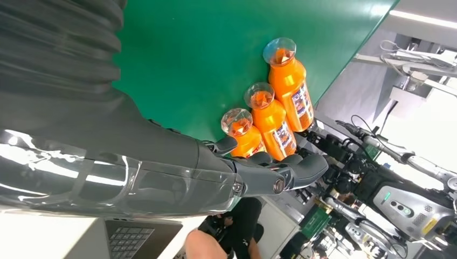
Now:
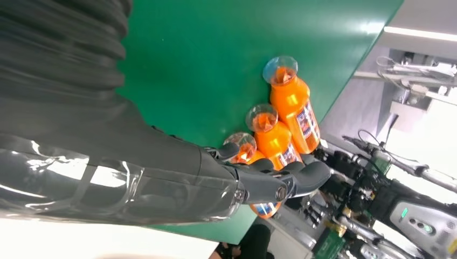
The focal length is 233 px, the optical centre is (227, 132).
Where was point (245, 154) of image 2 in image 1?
[241, 128]
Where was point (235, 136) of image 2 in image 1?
[234, 111]
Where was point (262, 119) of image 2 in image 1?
[259, 97]
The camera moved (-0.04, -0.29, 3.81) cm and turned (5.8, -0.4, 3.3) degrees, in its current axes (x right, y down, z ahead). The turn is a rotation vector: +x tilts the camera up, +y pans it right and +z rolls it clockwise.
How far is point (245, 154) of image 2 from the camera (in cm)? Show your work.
In image 1: (241, 128)
Lens distortion: small
Corrected for the turn = (241, 128) rotated by (-5.8, 0.4, -3.3) degrees = (243, 151)
Parallax in y = 151 - 154 = -3 px, too small to triangulate
Depth by eye ≈ 46.1 cm
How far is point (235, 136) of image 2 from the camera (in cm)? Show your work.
In image 1: (234, 111)
Lens distortion: small
Corrected for the turn = (234, 111) rotated by (-5.8, 0.4, -3.3) degrees = (235, 134)
Parallax in y = 134 - 136 = -2 px, too small to triangulate
Depth by eye ≈ 48.0 cm
